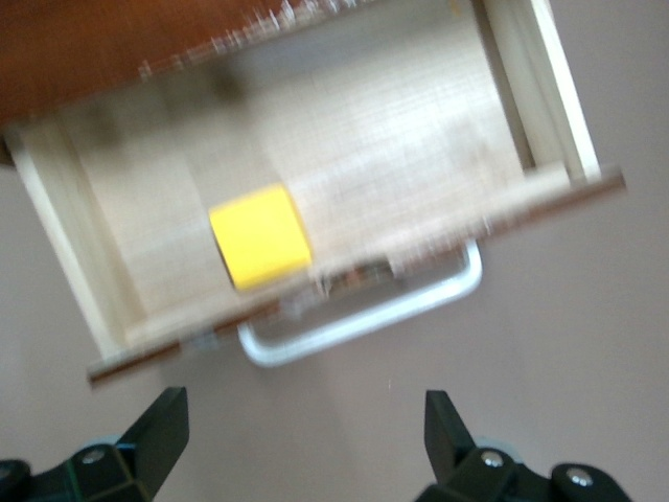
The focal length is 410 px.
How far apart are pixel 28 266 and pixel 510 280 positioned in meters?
0.496

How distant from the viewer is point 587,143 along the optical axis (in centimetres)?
24.2

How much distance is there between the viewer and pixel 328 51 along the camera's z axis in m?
0.282

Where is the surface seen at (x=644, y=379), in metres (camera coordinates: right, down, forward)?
(0.328, 0.135, 0.427)

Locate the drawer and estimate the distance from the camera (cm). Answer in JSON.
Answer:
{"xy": [418, 116], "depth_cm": 28.8}

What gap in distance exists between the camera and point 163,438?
12.9cm

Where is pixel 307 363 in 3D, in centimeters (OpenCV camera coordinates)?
(-3.0, 11.5, 42.0)

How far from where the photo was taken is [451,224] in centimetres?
24.2

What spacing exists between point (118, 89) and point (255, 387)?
31.2 cm

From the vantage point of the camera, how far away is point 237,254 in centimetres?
24.3

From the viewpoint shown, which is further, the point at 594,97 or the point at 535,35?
the point at 594,97

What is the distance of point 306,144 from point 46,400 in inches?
15.13

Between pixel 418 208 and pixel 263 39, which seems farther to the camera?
pixel 418 208

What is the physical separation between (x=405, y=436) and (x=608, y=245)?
294mm

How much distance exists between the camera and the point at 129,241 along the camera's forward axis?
0.948 feet

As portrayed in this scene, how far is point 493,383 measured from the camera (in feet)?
1.392

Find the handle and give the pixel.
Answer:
[365, 315]

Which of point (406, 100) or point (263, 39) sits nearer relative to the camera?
point (263, 39)

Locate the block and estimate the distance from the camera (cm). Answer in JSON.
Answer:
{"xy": [259, 235], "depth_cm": 24.3}

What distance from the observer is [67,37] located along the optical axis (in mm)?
195
